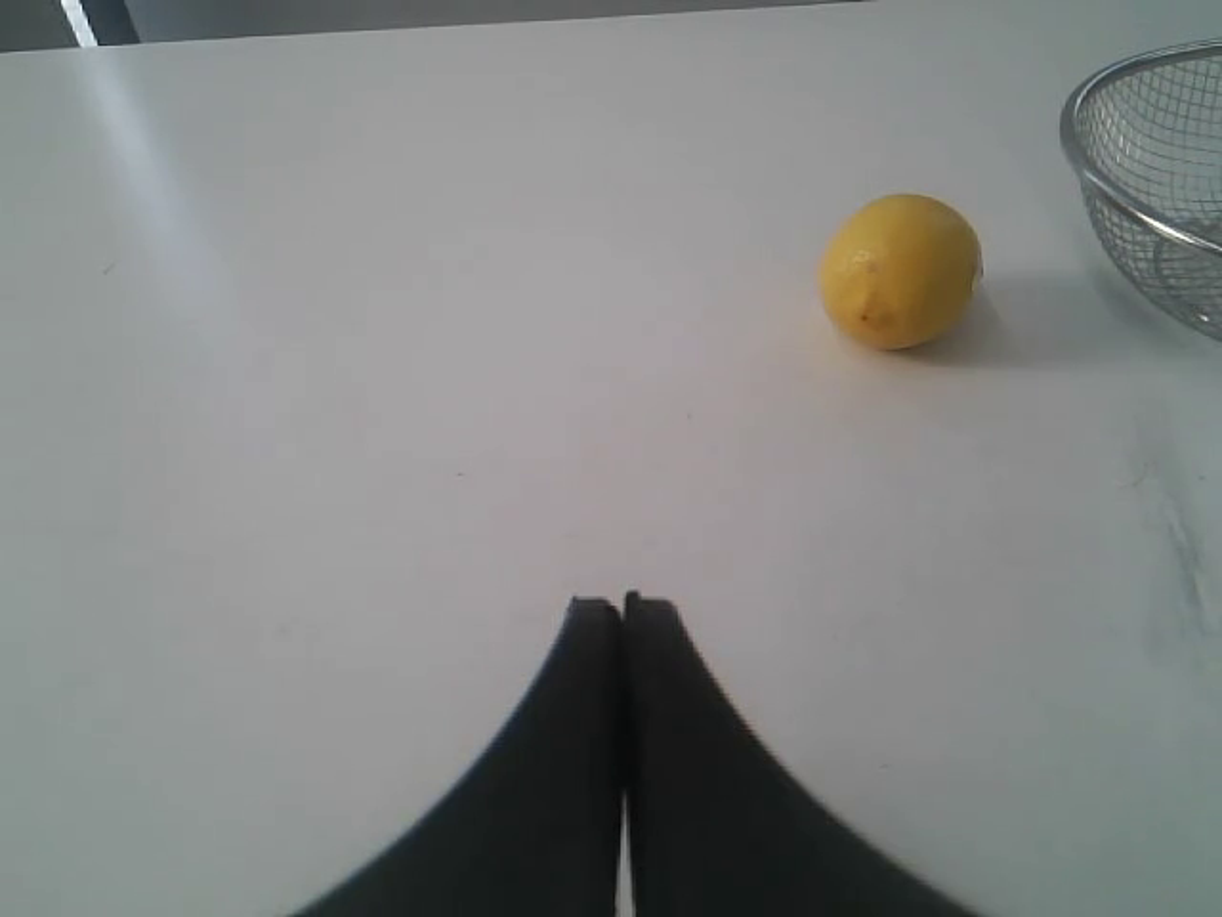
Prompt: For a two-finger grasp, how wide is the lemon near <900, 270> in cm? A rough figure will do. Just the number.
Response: 6

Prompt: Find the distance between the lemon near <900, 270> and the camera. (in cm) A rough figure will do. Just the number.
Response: 34

